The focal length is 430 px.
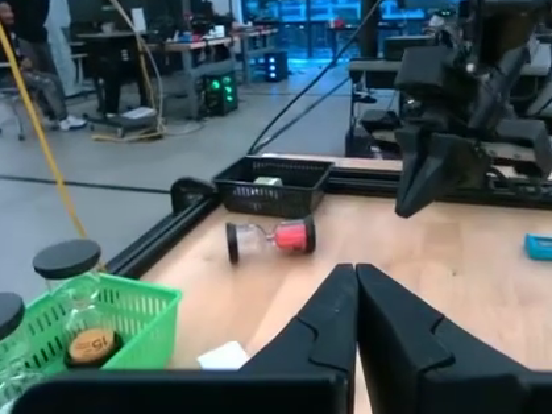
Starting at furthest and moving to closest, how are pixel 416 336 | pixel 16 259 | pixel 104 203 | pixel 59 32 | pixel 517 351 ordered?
1. pixel 59 32
2. pixel 104 203
3. pixel 16 259
4. pixel 517 351
5. pixel 416 336

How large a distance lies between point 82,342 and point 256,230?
0.209 meters

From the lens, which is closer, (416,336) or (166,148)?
(416,336)

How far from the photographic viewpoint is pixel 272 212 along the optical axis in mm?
597

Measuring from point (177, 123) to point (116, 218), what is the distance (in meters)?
2.094

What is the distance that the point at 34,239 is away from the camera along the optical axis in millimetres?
2375

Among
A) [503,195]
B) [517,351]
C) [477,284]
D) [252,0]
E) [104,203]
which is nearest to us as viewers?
[517,351]

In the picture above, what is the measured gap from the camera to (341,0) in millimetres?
4303

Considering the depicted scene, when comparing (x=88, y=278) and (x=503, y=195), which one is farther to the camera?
(x=503, y=195)

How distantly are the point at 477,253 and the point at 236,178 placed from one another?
366 mm

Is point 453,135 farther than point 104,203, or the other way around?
point 104,203

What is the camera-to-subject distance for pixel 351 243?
519mm

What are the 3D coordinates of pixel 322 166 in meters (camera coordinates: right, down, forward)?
(0.072, -0.062, 0.654)

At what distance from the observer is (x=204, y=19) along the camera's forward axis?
175.26 inches

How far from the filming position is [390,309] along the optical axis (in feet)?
0.254

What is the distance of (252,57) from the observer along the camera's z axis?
15.817 feet

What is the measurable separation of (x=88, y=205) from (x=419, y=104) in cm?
270.7

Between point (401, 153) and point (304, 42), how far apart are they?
455.5 centimetres

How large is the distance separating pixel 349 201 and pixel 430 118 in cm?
26.8

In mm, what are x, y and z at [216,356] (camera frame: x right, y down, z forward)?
(-46, 117, 339)

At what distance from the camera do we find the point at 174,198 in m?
0.663

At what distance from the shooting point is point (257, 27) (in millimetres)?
4591

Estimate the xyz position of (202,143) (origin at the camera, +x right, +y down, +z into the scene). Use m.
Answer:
(-0.635, -0.558, 3.793)
